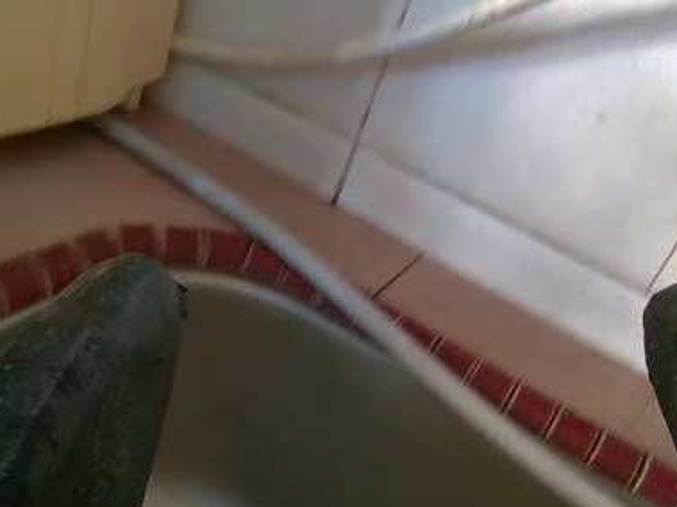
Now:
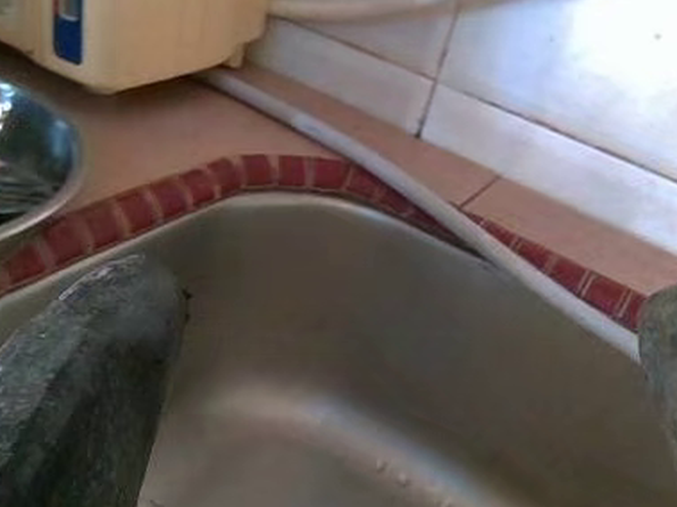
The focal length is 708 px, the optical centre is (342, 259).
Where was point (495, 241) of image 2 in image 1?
[412, 343]
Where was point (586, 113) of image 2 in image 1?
[519, 194]
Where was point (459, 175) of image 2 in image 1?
[377, 255]
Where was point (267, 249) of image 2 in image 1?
hidden
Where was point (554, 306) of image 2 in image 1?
[475, 425]
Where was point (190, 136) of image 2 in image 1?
[61, 198]
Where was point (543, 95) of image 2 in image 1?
[474, 171]
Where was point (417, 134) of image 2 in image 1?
[332, 203]
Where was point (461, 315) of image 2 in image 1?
[370, 423]
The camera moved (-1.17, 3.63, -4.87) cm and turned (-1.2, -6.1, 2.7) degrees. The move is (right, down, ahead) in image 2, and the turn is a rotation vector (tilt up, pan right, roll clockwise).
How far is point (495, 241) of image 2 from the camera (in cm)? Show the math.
Same point in image 1: (412, 343)
Lens distortion: small
Corrected for the turn = (412, 343) rotated by (1.2, 6.1, -2.7) degrees = (493, 324)
Parallax in y = 324 - 241 = 83 px
Pixels from centre = 324 - 259 = 65 px
Depth = (focal length · move down - pixels from centre · move ahead) / parallax = (708 · 3.63 - 65 · (-4.87)) / 83 = (2570.04 - (-316.55)) / 83 = 2886.59 / 83 = 34.8 cm
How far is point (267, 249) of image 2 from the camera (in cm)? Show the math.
Same point in image 1: hidden, so can't triangulate
Depth by eye ≈ 37.1 cm
